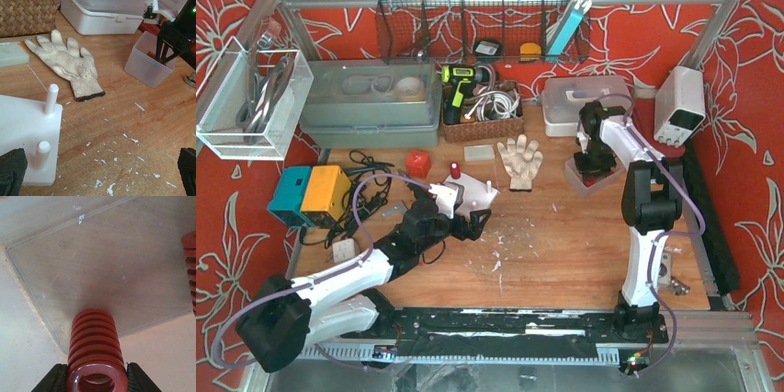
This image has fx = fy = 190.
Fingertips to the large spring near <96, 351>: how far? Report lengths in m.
Approx. 0.011m
